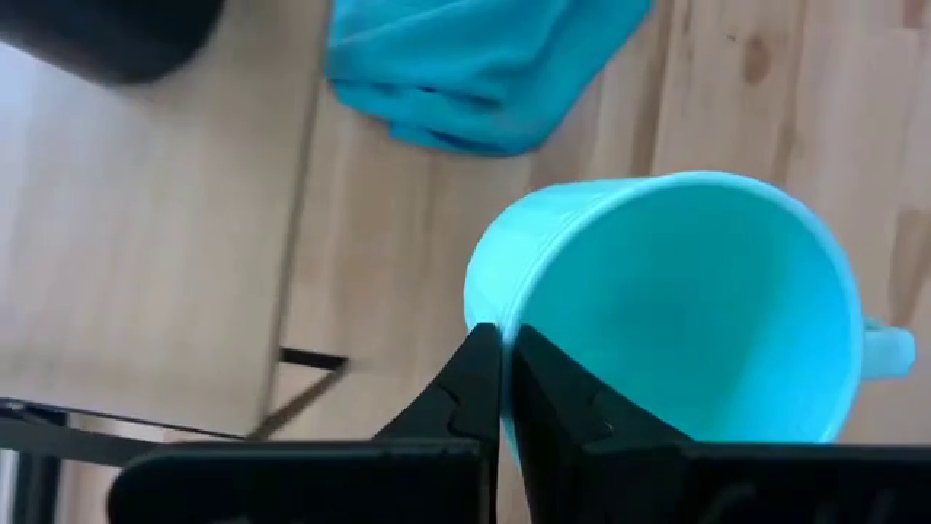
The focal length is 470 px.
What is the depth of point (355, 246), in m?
0.34
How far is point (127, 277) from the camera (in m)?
0.20
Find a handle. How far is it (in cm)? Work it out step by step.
Pixel: (888, 351)
Endpoints: (888, 379), (891, 326)
Size in the image = sqrt((891 - 888)^2 + (379 - 326)^2) = 53 px
Physical size ≈ 1.4 cm
Distance from the camera = focal length * physical size / size in the image = 470 * 1.4 / 53 = 12.4 cm
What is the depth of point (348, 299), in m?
0.34
